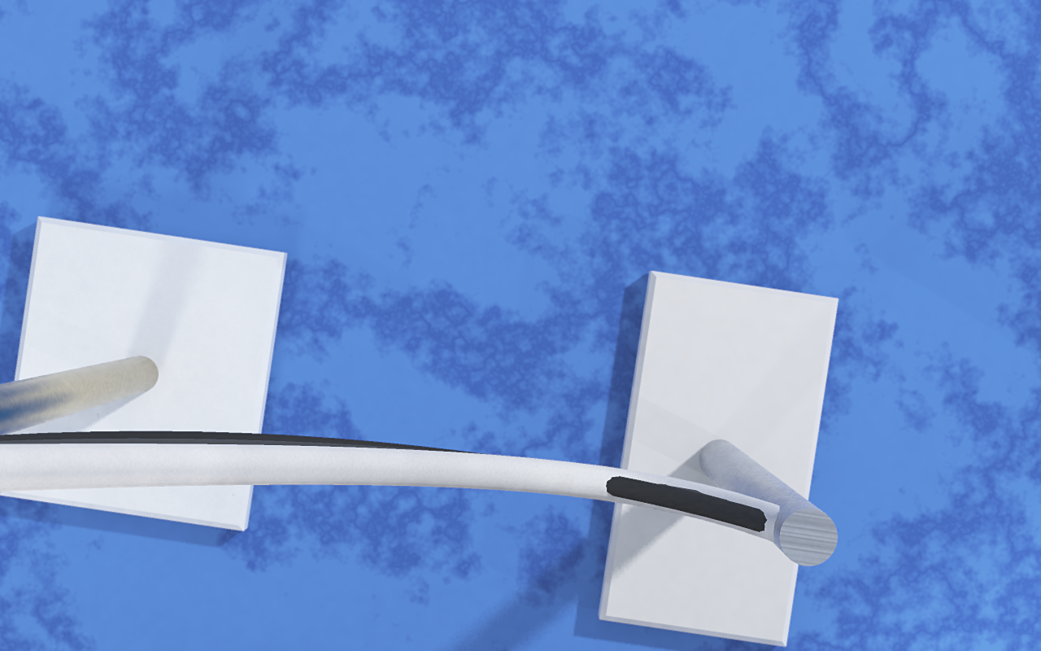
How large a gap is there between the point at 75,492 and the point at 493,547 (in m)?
0.151

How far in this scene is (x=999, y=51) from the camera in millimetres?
819

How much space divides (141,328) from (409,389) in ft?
0.323

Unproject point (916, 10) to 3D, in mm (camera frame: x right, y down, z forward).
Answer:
(143, -114, 819)

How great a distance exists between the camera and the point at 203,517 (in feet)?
2.645

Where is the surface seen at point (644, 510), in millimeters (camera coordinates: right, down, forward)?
(44, 66, 807)

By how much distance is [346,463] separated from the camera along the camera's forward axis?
0.564 meters

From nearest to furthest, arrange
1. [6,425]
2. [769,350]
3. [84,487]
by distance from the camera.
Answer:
[84,487], [6,425], [769,350]

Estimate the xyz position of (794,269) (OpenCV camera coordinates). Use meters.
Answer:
(0.099, -0.020, 0.820)

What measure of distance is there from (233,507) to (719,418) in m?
0.176

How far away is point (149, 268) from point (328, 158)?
76mm

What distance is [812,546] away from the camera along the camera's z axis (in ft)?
1.851

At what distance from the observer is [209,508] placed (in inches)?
31.74

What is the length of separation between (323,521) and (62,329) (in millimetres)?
116

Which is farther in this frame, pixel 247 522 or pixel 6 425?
pixel 247 522

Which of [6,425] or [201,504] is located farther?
[201,504]

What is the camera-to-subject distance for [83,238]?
804mm

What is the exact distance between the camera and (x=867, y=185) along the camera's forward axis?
0.820 meters

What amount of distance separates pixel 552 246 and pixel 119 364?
0.168m

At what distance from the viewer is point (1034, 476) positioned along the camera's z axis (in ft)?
2.697

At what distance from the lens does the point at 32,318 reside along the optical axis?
0.805 m

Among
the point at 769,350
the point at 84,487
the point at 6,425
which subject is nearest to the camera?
the point at 84,487

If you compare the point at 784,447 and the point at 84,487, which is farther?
the point at 784,447
